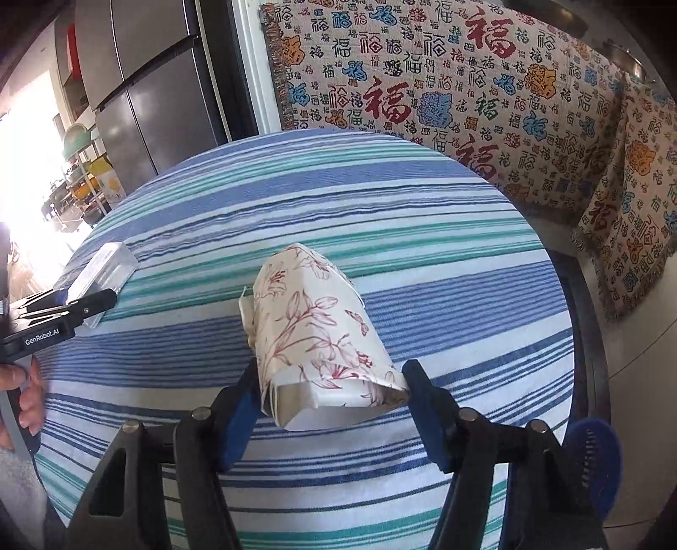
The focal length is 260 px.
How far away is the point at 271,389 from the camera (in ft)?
0.291

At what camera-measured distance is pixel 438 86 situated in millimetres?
420

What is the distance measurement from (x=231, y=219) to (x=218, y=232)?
0.021 meters

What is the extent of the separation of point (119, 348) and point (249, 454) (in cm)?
14.3

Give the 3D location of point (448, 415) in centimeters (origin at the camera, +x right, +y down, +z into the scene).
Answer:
(3.7, 4.1, 7.3)

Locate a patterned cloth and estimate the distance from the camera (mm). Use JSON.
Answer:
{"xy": [466, 93], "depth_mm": 410}

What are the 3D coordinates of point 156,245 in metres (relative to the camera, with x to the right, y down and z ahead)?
(-0.192, -0.049, 0.231)

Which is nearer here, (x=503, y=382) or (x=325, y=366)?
(x=325, y=366)

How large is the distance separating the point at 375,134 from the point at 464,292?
0.338 m

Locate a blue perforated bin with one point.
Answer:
[593,457]

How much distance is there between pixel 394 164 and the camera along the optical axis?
29.3cm

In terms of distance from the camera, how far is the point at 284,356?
9.1 cm

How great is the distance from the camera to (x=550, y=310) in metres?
0.148

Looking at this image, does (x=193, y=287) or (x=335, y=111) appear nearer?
(x=193, y=287)

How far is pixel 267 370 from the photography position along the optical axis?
0.092 metres

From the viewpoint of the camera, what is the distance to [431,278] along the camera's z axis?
0.175 meters

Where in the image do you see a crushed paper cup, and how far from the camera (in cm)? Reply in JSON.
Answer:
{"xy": [322, 334], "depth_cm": 9.5}

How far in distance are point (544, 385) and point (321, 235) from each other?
200 mm

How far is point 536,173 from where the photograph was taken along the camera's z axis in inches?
18.85

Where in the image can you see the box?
(102,271)

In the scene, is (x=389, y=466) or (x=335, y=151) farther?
(x=335, y=151)
